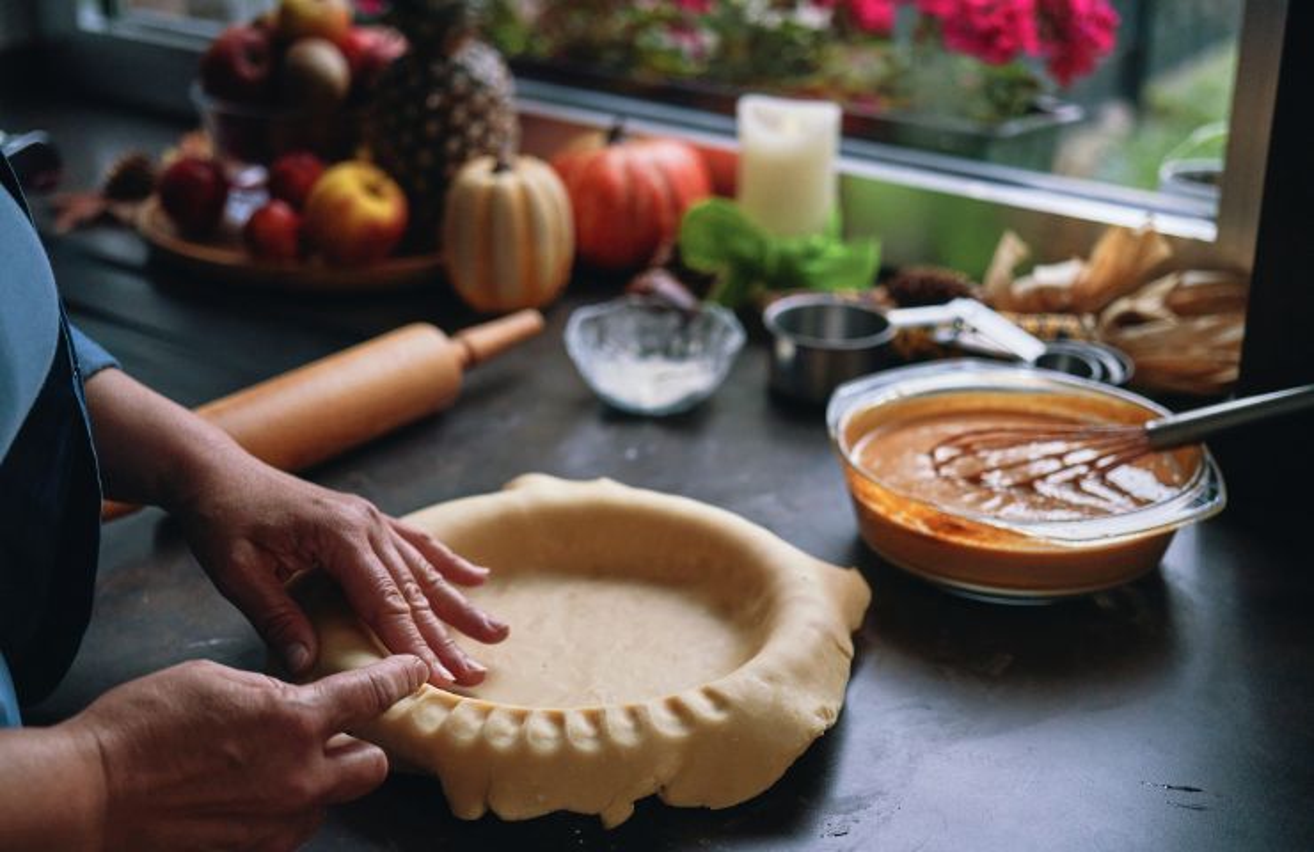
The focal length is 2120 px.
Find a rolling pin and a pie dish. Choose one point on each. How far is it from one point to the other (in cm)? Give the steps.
Rolling pin: at (357, 393), depth ~ 140.5 cm
Pie dish: at (618, 655), depth ~ 118.3 cm
Gap in the image plane ~ 23.2 cm
Depth gap = 140.5 - 118.3 = 22.2 cm
Total distance = sqrt(gap in the image plane**2 + depth gap**2) = sqrt(23.2**2 + 22.2**2) = 32.1 cm
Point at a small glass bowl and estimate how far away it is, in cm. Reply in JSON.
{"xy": [993, 536], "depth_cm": 121.6}
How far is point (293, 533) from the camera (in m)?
1.170
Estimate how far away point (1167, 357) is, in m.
1.464
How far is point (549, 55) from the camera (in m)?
2.043
